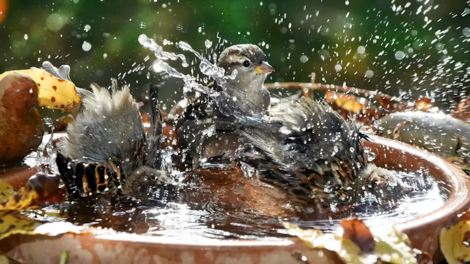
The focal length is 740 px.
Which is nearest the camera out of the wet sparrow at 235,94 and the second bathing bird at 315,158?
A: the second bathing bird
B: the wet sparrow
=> A
